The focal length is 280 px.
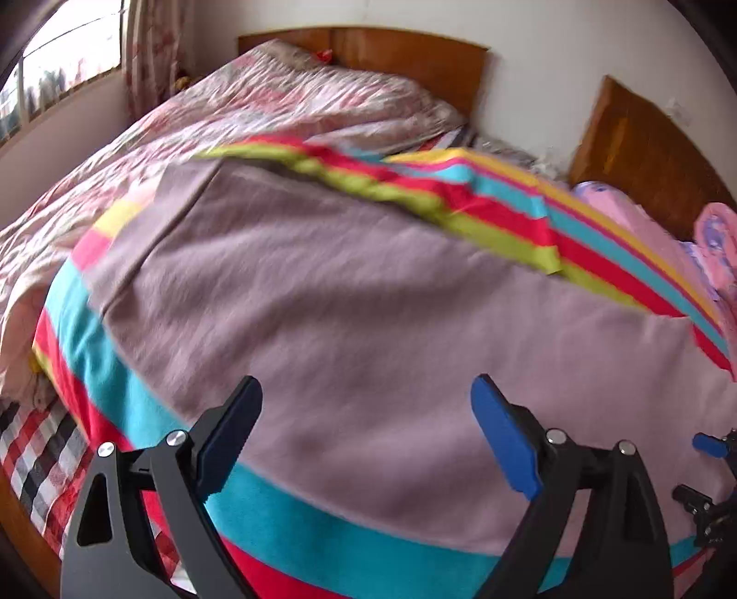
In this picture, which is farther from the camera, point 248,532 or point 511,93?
point 511,93

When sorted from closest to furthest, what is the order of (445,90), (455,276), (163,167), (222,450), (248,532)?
(222,450)
(248,532)
(455,276)
(163,167)
(445,90)

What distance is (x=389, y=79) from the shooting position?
40.70 inches

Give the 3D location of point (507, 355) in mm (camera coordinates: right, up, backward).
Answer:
(92, -35, -170)

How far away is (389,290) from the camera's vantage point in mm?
172

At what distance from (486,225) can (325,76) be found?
1278mm

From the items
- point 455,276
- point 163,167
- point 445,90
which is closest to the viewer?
point 455,276

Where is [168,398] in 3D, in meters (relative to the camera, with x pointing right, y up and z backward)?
(-0.107, -0.051, -0.119)

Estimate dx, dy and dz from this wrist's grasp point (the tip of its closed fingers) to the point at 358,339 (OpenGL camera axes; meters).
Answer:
(-0.005, 0.015, -0.025)

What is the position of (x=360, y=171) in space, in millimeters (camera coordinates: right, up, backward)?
(-9, 153, -308)

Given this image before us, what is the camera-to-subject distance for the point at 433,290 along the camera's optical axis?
18.2 cm

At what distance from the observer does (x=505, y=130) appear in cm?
119.2

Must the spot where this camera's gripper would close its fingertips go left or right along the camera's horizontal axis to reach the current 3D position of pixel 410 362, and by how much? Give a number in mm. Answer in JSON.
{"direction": "right", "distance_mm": 24}

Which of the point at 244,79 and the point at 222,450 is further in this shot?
the point at 244,79

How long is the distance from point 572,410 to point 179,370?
241mm

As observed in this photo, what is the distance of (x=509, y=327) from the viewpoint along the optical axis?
0.603 ft

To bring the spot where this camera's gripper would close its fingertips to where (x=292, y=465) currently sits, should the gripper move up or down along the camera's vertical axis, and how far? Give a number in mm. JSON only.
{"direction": "down", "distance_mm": 41}

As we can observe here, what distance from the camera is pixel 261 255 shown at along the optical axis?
6.47 inches

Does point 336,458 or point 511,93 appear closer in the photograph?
point 336,458

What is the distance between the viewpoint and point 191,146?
675mm

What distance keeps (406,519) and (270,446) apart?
0.241ft

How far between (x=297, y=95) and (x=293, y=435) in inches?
53.38

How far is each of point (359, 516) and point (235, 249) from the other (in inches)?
6.42

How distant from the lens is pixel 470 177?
342 millimetres

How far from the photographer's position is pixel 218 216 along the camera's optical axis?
0.172 metres

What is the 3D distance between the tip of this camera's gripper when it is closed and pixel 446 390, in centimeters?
5.0

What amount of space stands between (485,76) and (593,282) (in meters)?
1.406
